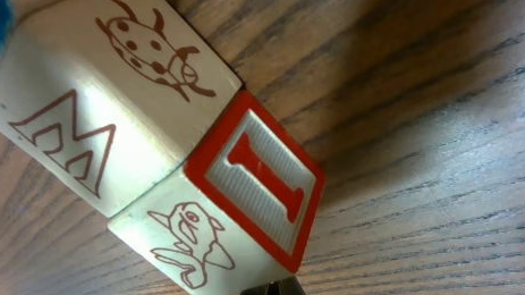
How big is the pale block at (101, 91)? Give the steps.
True span ≈ 4.0 cm
Opposite edges: (43, 165), (170, 7)
Apparent span = √((170 - 43)² + (165 - 7)²) = 203 px
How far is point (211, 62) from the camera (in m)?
0.077
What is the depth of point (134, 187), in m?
0.070
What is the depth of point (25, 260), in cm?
18.0
